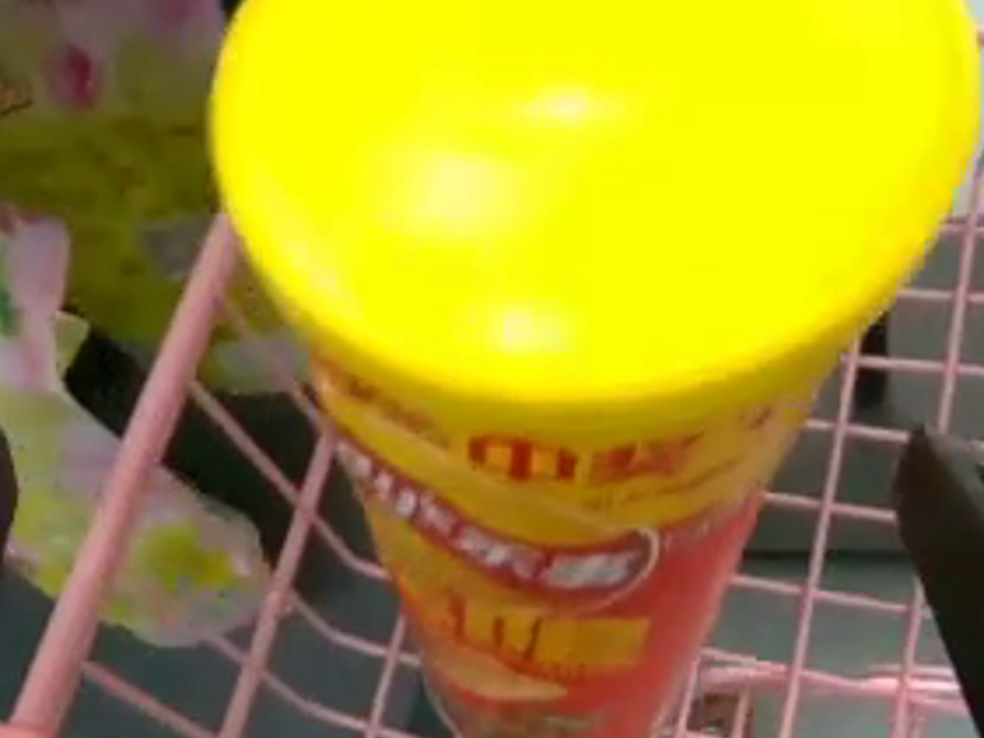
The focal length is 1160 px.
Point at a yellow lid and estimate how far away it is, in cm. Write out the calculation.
Pixel: (593, 110)
Edges: (215, 145), (971, 145)
Span in pixels = 971 - 215 = 756 px
Real span ≈ 6.6 cm
Depth = focal length * real span / span in pixels = 1160 * 6.6 / 756 = 10.1 cm
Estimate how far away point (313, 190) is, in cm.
10.3
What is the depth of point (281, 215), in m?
0.103
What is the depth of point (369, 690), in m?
0.426
